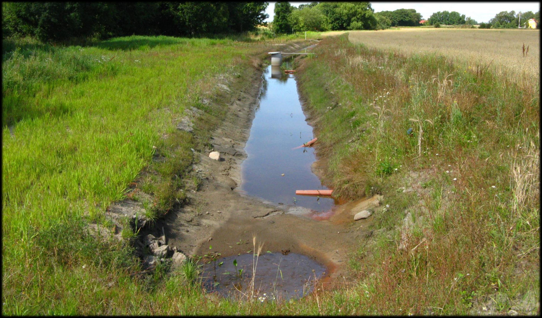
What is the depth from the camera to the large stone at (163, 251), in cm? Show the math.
Edge pixels: (152, 251), (172, 251)
True size parallel to the image plane ~ 28.4 cm
Apparent size = 172 - 152 = 20 px
Focal length ~ 420 px
Depth = focal length * true size / apparent size = 420 * 28.4 / 20 = 596.4 cm
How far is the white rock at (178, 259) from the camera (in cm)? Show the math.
Edge pixels: (171, 259), (187, 259)
True size parallel to the image plane ~ 22.2 cm
Apparent size = 187 - 171 = 16 px
Depth = focal length * true size / apparent size = 420 * 22.2 / 16 = 582.8 cm
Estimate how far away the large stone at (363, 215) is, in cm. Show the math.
Edge pixels: (353, 217), (371, 212)
True size parallel to the image plane ~ 32.2 cm
Apparent size = sqrt((371 - 353)**2 + (217 - 212)**2) = 19 px
Depth = focal length * true size / apparent size = 420 * 32.2 / 19 = 711.8 cm
